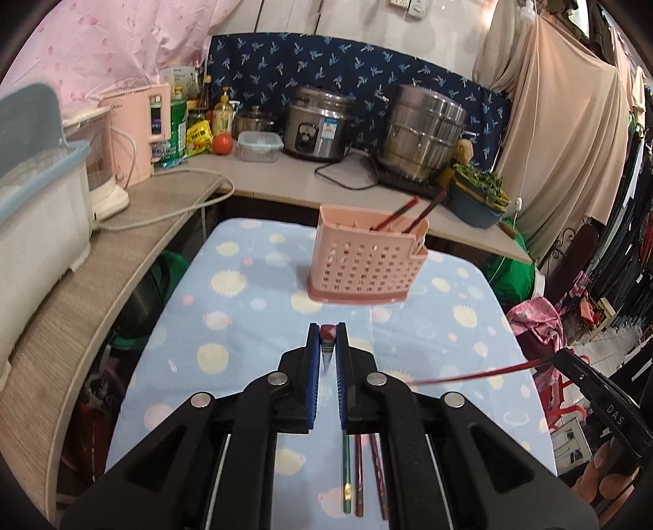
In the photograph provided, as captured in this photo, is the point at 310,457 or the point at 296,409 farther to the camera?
the point at 310,457

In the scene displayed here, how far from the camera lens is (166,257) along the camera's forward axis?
2.014 feet

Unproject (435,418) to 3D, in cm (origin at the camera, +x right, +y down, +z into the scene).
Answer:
(3.4, 4.8, 6.3)

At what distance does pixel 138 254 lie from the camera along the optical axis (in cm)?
31.2

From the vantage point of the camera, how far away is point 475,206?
70.0 centimetres

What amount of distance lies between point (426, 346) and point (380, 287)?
12.7cm

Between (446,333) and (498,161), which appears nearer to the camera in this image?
(446,333)

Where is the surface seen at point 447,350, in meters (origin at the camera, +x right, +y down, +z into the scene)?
(0.204, 0.144, 0.372)

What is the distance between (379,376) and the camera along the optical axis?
0.079m

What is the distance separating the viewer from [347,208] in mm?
376

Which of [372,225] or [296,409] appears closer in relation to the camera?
[296,409]

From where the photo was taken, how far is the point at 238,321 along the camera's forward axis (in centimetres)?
34.9

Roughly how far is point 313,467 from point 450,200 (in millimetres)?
871

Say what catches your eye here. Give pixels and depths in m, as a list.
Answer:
- rice cooker [316, 122]: 0.733 m
- steel steamer pot [420, 131]: 0.663 m
- light blue spotted cloth [253, 326]: 0.348 m
- dark red chopstick [327, 347]: 0.120 m
- pink perforated utensil basket [367, 261]: 0.374 m
- counter [286, 179]: 0.678 m

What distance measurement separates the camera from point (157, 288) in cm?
54.3

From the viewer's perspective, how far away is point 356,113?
966mm

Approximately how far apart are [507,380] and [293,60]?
1.261 m

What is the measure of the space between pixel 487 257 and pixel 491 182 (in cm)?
37.2
